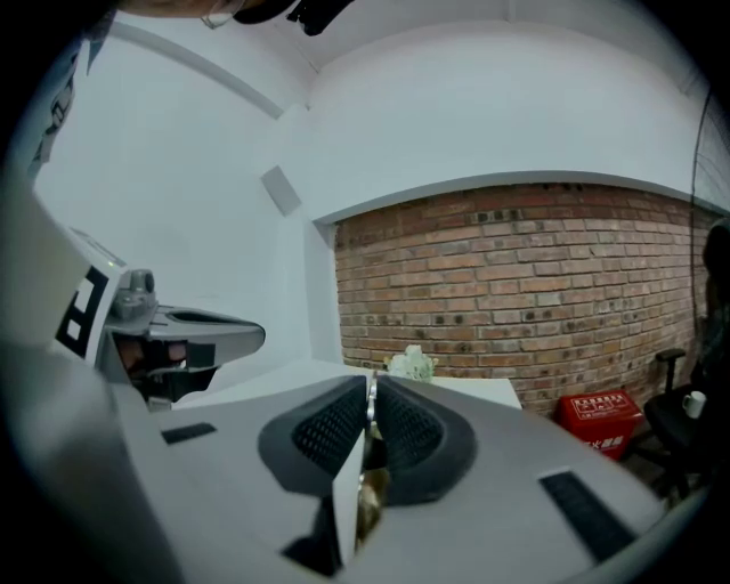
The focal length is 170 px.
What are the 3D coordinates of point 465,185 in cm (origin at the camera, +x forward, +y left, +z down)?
(55.6, -37.5, -40.6)

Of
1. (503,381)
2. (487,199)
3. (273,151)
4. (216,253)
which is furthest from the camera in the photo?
(273,151)

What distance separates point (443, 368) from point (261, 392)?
2.286 feet

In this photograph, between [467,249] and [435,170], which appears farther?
[467,249]

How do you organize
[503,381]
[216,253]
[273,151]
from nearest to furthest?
[503,381] < [216,253] < [273,151]

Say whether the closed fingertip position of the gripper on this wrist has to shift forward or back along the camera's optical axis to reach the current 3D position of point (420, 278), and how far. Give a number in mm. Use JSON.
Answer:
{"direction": "forward", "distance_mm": 621}

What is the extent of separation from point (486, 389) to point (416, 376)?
0.205 meters

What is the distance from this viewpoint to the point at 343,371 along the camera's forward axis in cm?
60.3

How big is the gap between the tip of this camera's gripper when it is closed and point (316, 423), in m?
0.050

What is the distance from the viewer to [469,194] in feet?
2.048

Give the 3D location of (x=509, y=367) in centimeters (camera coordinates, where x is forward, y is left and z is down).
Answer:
(55.3, -57.2, 31.8)

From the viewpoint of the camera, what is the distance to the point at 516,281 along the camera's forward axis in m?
0.554

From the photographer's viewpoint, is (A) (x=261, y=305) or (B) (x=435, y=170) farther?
(A) (x=261, y=305)

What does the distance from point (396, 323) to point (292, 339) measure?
0.505 m

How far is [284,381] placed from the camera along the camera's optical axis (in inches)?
20.63

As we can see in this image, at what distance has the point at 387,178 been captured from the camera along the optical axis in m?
0.631

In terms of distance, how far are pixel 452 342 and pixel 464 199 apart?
615 mm

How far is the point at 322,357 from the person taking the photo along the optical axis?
790 mm

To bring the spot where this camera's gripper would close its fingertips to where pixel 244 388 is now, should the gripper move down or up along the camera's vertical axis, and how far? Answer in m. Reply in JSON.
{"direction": "down", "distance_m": 0.275}

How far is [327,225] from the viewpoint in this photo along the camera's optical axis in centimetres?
90.8

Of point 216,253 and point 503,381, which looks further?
point 216,253

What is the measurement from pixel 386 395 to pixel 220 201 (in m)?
0.872

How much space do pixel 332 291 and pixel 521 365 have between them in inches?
37.21

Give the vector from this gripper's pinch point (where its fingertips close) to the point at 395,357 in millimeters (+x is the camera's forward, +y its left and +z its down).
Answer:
(321, -75, 123)

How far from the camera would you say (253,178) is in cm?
65.9

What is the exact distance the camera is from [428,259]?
71.2cm

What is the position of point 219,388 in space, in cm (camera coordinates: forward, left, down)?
(47.3, 56.1, 37.0)
